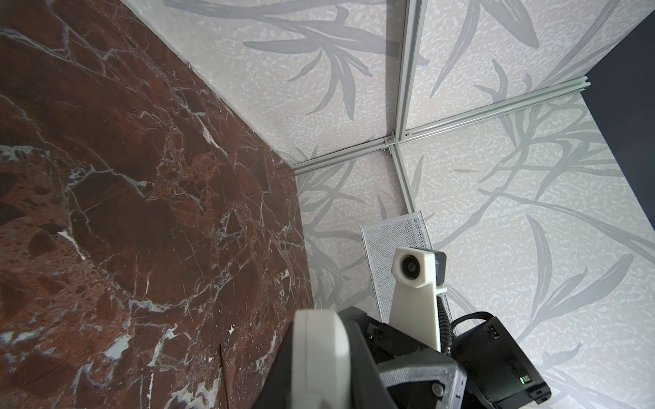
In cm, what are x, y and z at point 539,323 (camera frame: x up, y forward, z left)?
(-30.5, 62.2, -57.8)

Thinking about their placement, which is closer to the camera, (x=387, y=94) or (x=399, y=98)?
(x=399, y=98)

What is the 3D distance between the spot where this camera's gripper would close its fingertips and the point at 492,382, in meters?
0.214

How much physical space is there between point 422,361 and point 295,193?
0.654 metres

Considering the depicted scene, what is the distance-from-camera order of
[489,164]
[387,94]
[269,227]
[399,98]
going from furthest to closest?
[489,164]
[387,94]
[399,98]
[269,227]

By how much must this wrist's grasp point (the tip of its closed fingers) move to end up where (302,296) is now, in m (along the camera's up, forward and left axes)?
(-0.192, 0.551, 0.065)

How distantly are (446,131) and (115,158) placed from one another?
851mm

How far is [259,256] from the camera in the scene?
18.24 inches

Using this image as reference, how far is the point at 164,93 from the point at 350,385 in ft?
1.280

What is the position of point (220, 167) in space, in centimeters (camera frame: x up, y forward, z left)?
(6.0, 40.3, 18.6)

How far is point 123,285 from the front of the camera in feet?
0.708

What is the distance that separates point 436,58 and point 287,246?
557 mm

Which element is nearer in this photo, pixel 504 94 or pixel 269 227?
pixel 269 227

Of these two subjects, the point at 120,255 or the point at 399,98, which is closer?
the point at 120,255

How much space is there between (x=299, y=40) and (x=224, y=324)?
464 mm

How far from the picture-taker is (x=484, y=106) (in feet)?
2.442

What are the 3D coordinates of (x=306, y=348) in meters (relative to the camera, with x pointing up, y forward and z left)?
(-0.037, 0.063, 0.005)

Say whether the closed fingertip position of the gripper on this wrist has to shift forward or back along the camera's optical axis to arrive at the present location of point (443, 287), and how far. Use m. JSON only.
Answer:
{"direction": "forward", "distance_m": 0.119}

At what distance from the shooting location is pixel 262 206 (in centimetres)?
52.4

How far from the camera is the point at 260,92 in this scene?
0.516 metres

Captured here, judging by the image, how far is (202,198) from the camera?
0.344 metres

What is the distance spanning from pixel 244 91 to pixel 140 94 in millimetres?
252

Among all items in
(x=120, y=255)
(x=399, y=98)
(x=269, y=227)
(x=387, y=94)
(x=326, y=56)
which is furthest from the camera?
(x=387, y=94)

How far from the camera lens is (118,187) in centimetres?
23.1

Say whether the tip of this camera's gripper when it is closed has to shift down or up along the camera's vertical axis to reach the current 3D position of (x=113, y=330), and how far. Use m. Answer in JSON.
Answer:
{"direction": "down", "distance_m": 0.052}

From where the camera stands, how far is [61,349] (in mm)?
167

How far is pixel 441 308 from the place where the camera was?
0.704 feet
